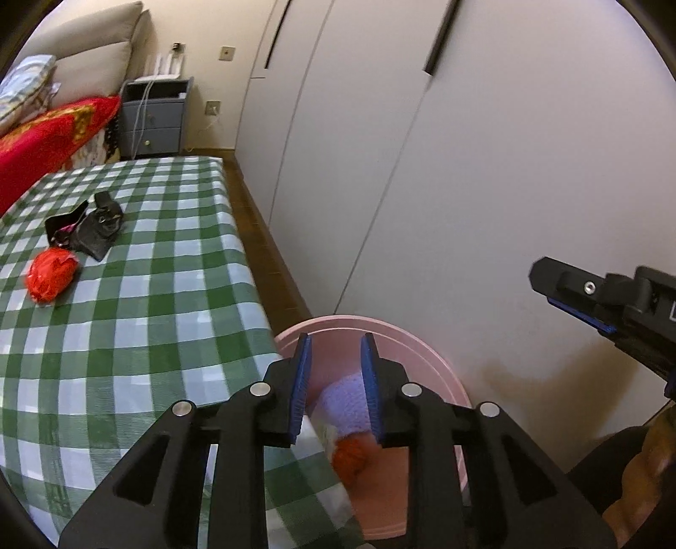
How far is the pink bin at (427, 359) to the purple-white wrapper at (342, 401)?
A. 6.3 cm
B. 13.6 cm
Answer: B
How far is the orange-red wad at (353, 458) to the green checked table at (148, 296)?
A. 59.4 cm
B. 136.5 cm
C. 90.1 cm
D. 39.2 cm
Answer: D
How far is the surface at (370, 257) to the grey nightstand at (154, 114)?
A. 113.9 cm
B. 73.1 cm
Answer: A
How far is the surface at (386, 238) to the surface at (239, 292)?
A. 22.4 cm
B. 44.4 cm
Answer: A
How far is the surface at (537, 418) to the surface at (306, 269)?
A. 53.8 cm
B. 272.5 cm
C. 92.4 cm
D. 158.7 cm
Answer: A
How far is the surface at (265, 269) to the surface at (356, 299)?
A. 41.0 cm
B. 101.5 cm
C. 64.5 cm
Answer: A
